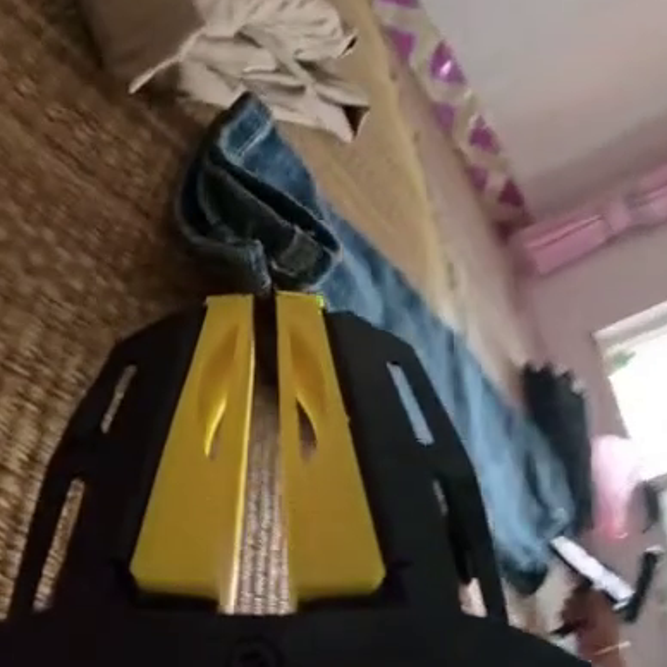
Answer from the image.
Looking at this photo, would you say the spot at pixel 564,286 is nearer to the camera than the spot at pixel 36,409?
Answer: nope
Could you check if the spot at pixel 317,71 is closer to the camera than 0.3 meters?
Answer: nope
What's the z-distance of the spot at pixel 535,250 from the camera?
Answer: 2.974 meters
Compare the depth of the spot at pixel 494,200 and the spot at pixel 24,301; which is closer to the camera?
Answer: the spot at pixel 24,301
